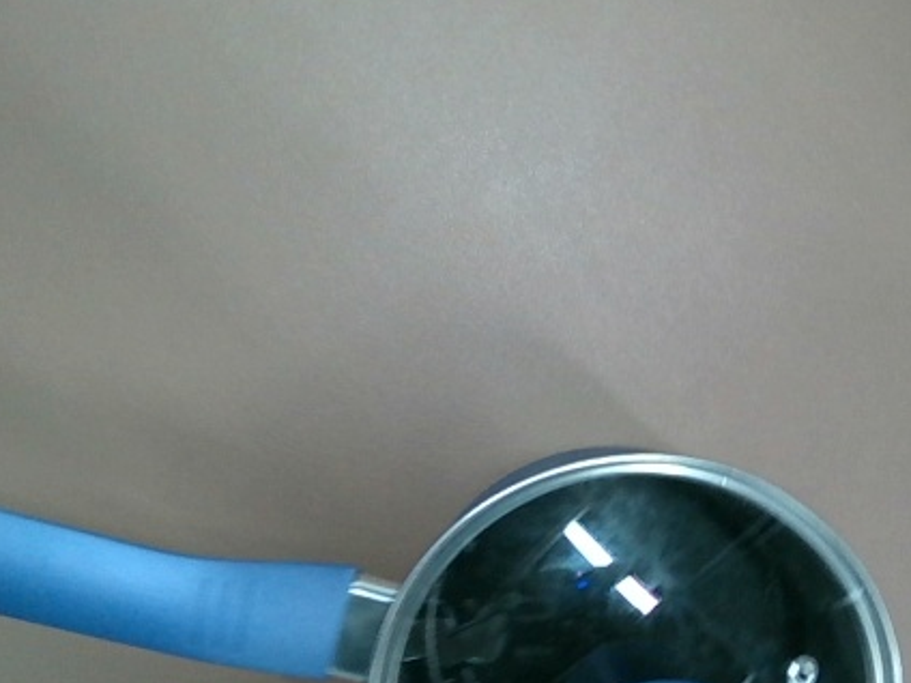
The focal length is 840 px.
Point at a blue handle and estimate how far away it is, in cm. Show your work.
Pixel: (271, 617)
Endpoints: (102, 636), (119, 543)
Size in pixels = sqrt((119 - 102)**2 + (636 - 543)**2) = 95 px
True size ~ 2.7 cm
Depth = focal length * true size / size in pixels = 840 * 2.7 / 95 = 23.9 cm
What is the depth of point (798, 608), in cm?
28.0
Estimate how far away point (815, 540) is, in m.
0.26
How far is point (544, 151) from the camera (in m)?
0.32
